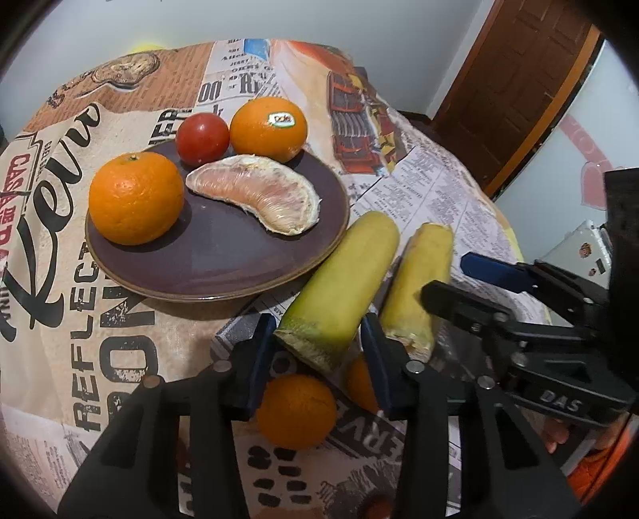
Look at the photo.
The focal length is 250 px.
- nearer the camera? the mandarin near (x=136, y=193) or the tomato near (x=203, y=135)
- the mandarin
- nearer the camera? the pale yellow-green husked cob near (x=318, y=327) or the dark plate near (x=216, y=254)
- the pale yellow-green husked cob
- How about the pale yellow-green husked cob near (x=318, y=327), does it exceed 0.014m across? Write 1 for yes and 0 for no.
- 1
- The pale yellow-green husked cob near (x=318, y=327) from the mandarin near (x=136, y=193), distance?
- roughly 11cm
